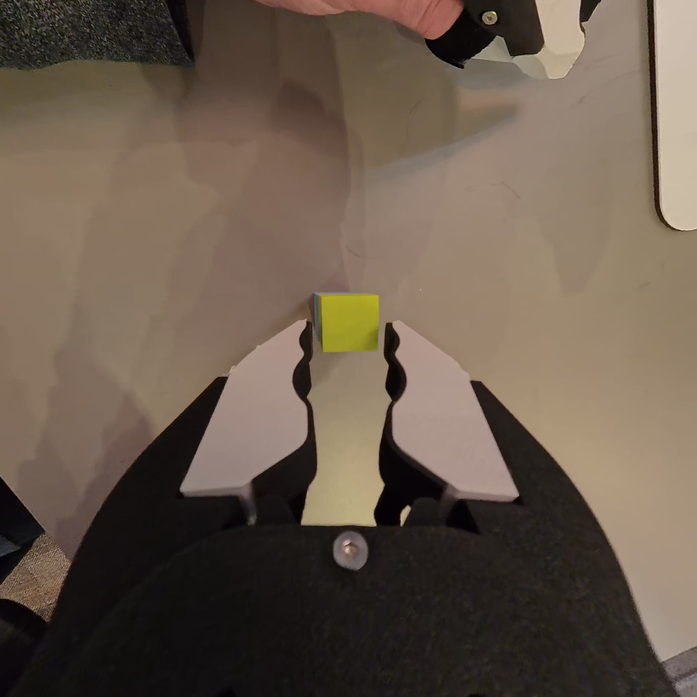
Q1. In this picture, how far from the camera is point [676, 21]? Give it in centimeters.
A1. 18.4

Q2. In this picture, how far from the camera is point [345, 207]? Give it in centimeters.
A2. 18.7

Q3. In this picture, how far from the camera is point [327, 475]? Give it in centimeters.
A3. 23.2

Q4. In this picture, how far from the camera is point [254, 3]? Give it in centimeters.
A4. 15.6

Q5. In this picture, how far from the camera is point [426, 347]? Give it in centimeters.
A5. 10.7

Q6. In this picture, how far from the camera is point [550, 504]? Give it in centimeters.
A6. 6.0

